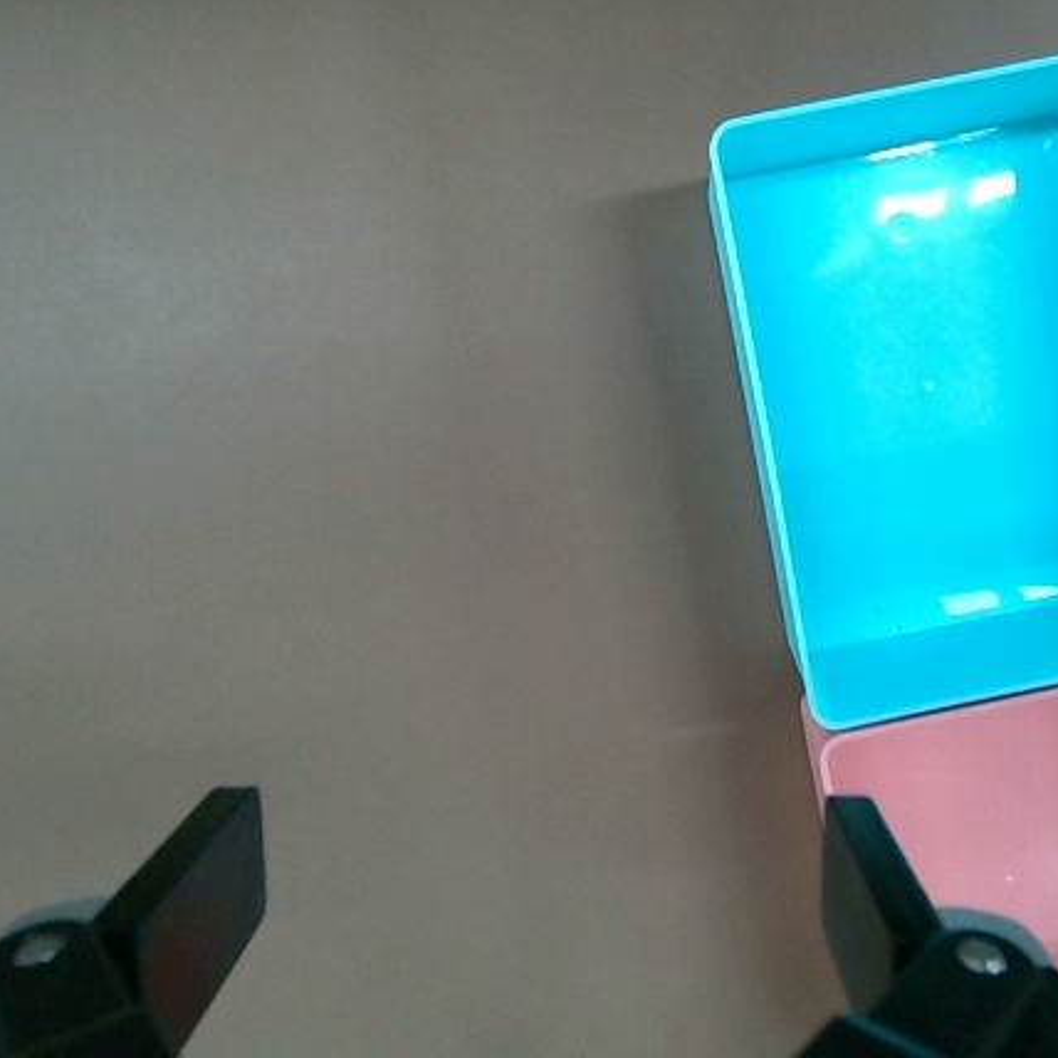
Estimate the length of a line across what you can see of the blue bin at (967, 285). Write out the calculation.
Real span: about 32.0 cm
Edge pixels: (937, 82), (1045, 683)
Span in the image = sqrt((1045 - 937)^2 + (683 - 82)^2) = 611 px
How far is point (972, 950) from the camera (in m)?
0.105
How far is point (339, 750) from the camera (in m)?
0.607
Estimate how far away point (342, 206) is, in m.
0.572
